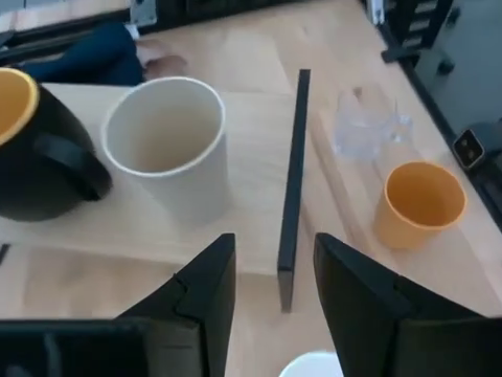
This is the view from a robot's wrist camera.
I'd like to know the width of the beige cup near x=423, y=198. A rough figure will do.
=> roughly 77 mm
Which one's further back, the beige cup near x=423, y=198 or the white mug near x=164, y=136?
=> The beige cup is farther.
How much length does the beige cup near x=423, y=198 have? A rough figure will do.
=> That's around 111 mm.
